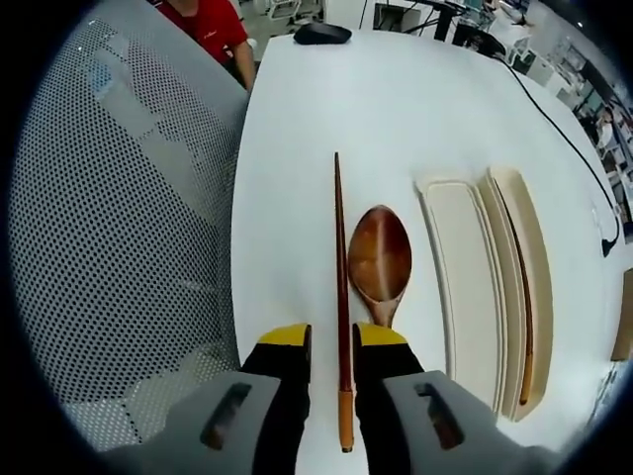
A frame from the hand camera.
The estimated depth of point x=280, y=180 from the camera is 0.16 meters.
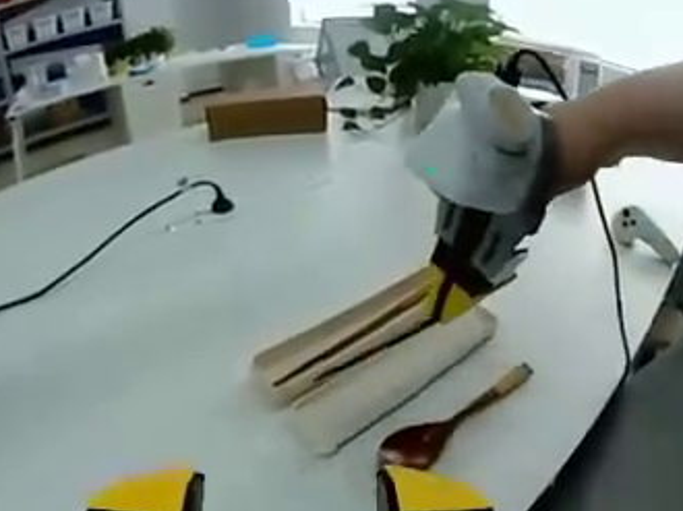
The estimated depth of point x=328, y=164 from the camera is 0.88 meters.
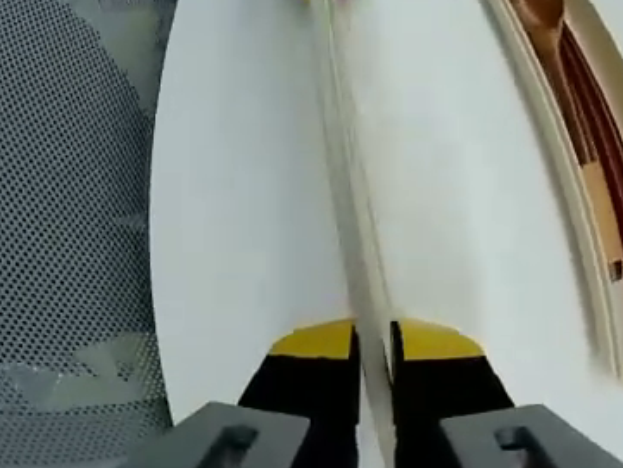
The estimated depth of point x=256, y=101 from the camera is 0.19 meters.
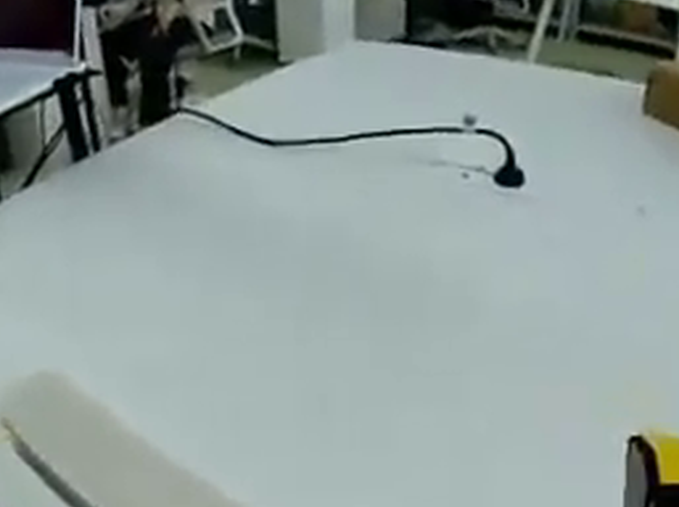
The estimated depth of point x=659, y=154 from the camera is 0.73 meters.
